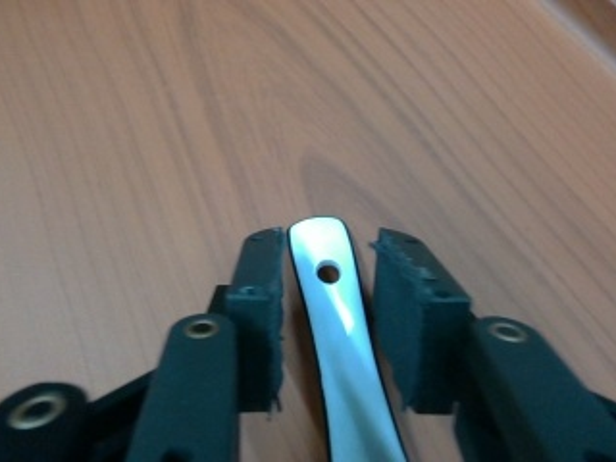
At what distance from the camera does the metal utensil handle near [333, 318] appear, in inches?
3.8 inches
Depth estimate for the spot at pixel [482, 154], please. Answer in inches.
5.3 inches
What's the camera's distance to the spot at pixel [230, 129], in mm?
140 millimetres
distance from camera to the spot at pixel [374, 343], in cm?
9.1 centimetres
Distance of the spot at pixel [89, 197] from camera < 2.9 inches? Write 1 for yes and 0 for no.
0
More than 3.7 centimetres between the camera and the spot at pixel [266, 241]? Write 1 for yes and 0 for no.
1
